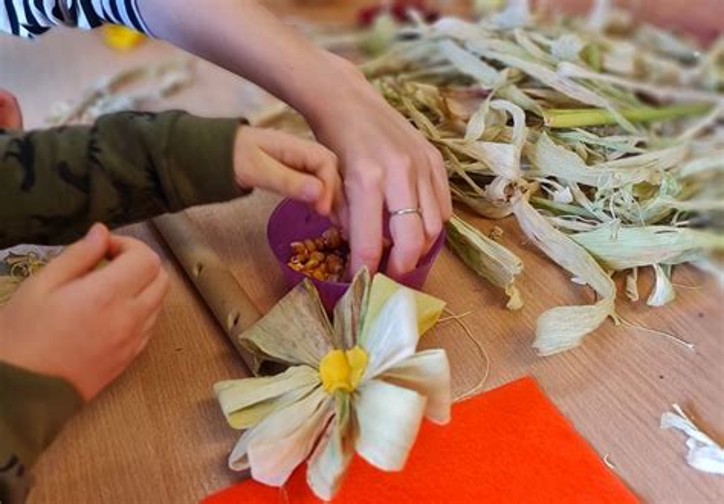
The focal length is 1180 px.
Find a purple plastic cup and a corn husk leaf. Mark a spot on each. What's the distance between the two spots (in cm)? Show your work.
Purple plastic cup: pixel (312, 228), depth ≈ 80.4 cm
Corn husk leaf: pixel (582, 268), depth ≈ 79.5 cm
Difference across the image ≈ 18.5 cm
Depth difference = 80.4 − 79.5 = 0.9 cm
Distance = √(difference across the image² + depth difference²) = √(18.5² + 0.9²) = 18.5 cm
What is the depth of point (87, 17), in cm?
92.2
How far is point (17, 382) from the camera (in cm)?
60.8
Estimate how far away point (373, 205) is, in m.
0.731
